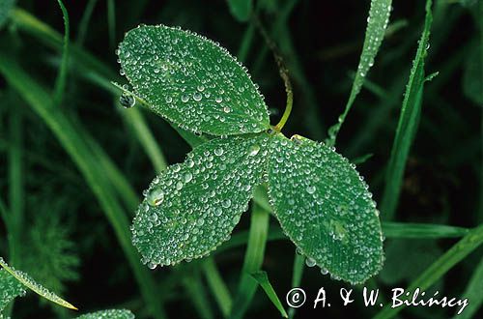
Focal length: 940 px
(1) Which one is physically bigger: the clover leaf at pixel (240, 164), or the green leaflet at pixel (192, 81)? Reply in plain English.
Solution: Looks like the clover leaf.
(2) How broad is the green leaflet at pixel (192, 81) in metres? Reply in plain English.
Solution: It's about 0.011m across.
(3) The green leaflet at pixel (192, 81) and the clover leaf at pixel (240, 164): distance in metres? Reply in plain English.
Solution: I'd say 0.012m.
(4) What depth does the camera see the plant stem at pixel (280, 71) at in metres? Reply in plain English.
Solution: Estimated at 0.131m.
